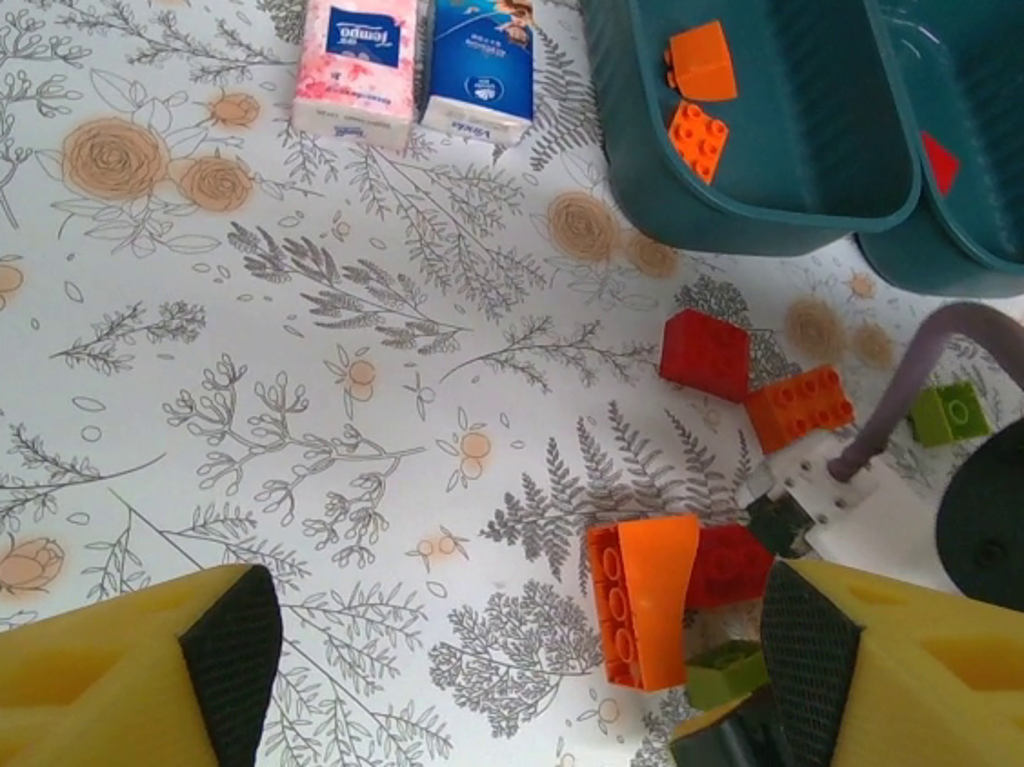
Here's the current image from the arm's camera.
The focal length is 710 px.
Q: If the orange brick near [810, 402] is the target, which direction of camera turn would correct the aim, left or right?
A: right
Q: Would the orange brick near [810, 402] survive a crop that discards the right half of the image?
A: no
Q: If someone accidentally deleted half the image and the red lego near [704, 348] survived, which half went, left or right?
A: left
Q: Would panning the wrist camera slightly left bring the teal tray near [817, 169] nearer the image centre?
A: no
